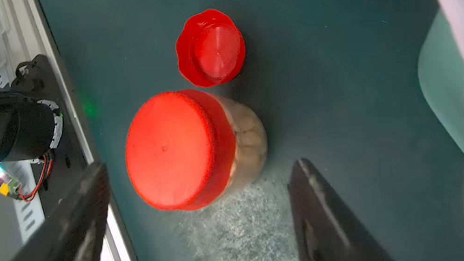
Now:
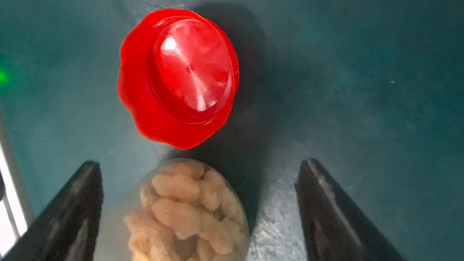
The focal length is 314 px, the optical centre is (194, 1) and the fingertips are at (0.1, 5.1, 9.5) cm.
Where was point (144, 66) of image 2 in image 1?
[190, 54]
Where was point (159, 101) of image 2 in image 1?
[199, 73]
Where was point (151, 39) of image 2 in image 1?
[193, 38]
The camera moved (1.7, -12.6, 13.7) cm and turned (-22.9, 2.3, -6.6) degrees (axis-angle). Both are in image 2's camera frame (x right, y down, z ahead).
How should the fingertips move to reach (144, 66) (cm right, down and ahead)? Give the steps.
In image 1: (190, 54)
Lens distortion: small
Corrected for the turn = (190, 54) rotated by (22.9, -2.3, 6.6) degrees = (178, -75)
Parallax in y = -75 - 66 = -141 px
Pixels from centre = -75 - 1 = -76 px
Depth = (focal length × move down - pixels from centre × move ahead) / parallax = (314 × (-12.6) - (-76) × 13.7) / (-141) = (-3956.4 - (-1041.2)) / (-141) = -2915.2 / (-141) = 20.7 cm
Right of the camera ≈ -3.3 cm
Down from the camera ≈ 4.0 cm
Offset = (right, down, depth) - fingertips = (-3.3, 4.0, 20.7) - (0.1, 5.1, 9.5) = (-3.4, -1.1, 11.2) cm
Between the fingers? no
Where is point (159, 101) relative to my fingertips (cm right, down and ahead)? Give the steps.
In image 1: (199, 73)
Lens distortion: small
Corrected for the turn = (199, 73) rotated by (22.9, -2.3, 6.6) degrees = (185, -55)
Parallax in y = -55 - 101 = -156 px
Pixels from centre = -55 - 1 = -56 px
Depth = (focal length × move down - pixels from centre × move ahead) / parallax = (314 × (-12.6) - (-56) × 13.7) / (-156) = (-3956.4 - (-767.2)) / (-156) = -3189.2 / (-156) = 20.4 cm
Right of the camera ≈ -2.3 cm
Down from the camera ≈ 6.1 cm
Offset = (right, down, depth) - fingertips = (-2.3, 6.1, 20.4) - (0.1, 5.1, 9.5) = (-2.4, 1.0, 10.9) cm
Between the fingers? no
